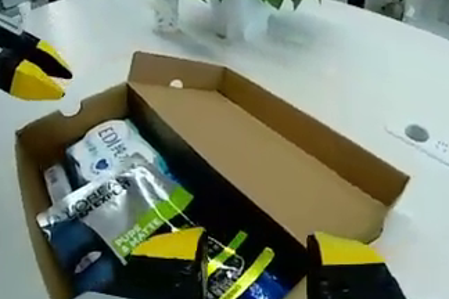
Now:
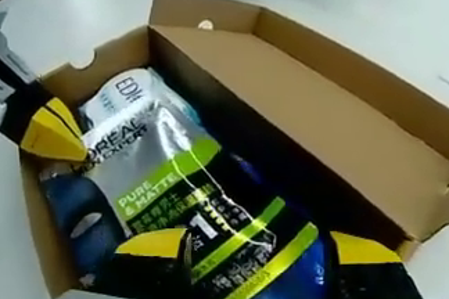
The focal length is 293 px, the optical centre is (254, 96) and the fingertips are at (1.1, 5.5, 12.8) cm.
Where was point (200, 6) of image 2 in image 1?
[172, 67]
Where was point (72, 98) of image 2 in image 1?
[60, 140]
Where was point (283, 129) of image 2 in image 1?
[236, 185]
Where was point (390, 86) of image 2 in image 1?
[334, 142]
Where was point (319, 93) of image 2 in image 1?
[269, 148]
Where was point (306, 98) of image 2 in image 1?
[256, 153]
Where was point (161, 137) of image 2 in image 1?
[143, 190]
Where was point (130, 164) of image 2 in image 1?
[120, 212]
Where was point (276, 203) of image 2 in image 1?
[240, 235]
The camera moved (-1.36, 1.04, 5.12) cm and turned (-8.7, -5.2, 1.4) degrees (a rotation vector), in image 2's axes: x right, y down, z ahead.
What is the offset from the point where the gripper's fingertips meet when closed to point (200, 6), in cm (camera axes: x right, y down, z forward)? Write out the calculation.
Same point in image 1: (172, 67)
Lens distortion: too large to triangulate
Depth by eye ≈ 31.5 cm
Right of the camera ≈ -6.1 cm
Down from the camera ≈ -10.2 cm
From the fingertips = (right, down, depth) - fingertips = (-6.1, -10.2, 31.5) - (1.1, 5.5, 12.8) = (-7.2, -15.7, 18.7) cm
Would the fingertips close on that exact spot? no
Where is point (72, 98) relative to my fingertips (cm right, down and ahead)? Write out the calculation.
Same point in image 1: (60, 140)
Lens distortion: too large to triangulate
Depth by eye ≈ 25.5 cm
Right of the camera ≈ -18.3 cm
Down from the camera ≈ 0.3 cm
From the fingertips = (right, down, depth) - fingertips = (-18.3, 0.3, 25.5) - (1.1, 5.5, 12.8) = (-19.4, -5.2, 12.7) cm
Would the fingertips close on that exact spot? no
